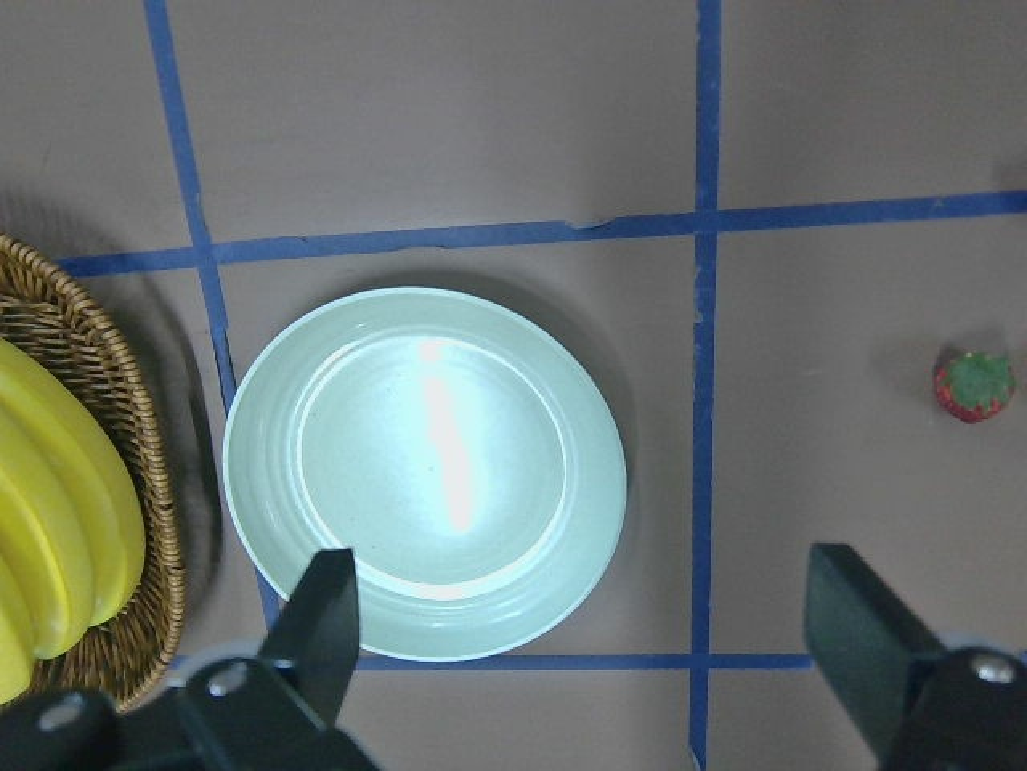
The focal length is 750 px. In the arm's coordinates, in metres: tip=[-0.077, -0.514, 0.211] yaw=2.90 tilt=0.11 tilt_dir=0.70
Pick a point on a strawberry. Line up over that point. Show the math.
Strawberry: at (974, 384)
Going straight down, the gripper lands at: (586, 337)
Error right in the picture ≈ 0.169 m
Error up in the picture ≈ -0.015 m
Picture right, in the arm's axes = (cos(yaw), sin(yaw)) = (cos(2.90), sin(2.90)) = (-0.971, 0.239)
Picture up, in the arm's axes = (-sin(yaw), cos(yaw)) = (-0.239, -0.971)
Move = error right × picture right + error up × picture up = 0.169 × (-0.971, 0.239) + (-0.015) × (-0.239, -0.971) = (-0.161, 0.055) m
Goal = tip + move = (-0.077, -0.514) + (-0.161, 0.055) = (-0.238, -0.459) m
Distance to move = √((-0.161)² + 0.055²) = 0.170 m
Lined up already (within 0.02 m)? 0.170 ≥ 0.02, so no
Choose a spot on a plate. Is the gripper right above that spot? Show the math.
Plate: at (414, 429)
Going straight down, the gripper lands at: (586, 337)
Error right in the picture ≈ -0.086 m
Error up in the picture ≈ -0.045 m
Picture right, in the arm's axes = (cos(yaw), sin(yaw)) = (cos(2.90), sin(2.90)) = (-0.971, 0.239)
Picture up, in the arm's axes = (-sin(yaw), cos(yaw)) = (-0.239, -0.971)
Move = error right × picture right + error up × picture up = -0.086 × (-0.971, 0.239) + (-0.045) × (-0.239, -0.971) = (0.094, 0.023) m
Goal = tip + move = (-0.077, -0.514) + (0.094, 0.023) = (0.017, -0.491) m
Distance to move = √(0.094² + 0.023²) = 0.097 m
Lined up (within 0.02 m)? 0.097 ≥ 0.02, so no
